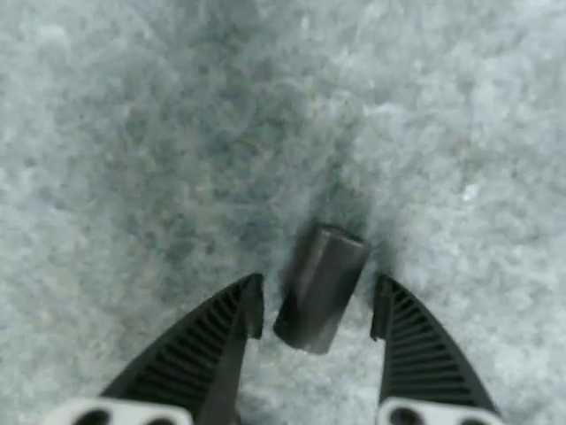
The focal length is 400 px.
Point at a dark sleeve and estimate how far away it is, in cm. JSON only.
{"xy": [323, 270], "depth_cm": 11.5}
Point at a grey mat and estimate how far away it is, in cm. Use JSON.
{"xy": [133, 133], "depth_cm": 13.0}
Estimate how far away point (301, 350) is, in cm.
12.7
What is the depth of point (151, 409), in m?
0.072
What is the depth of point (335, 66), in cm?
12.0
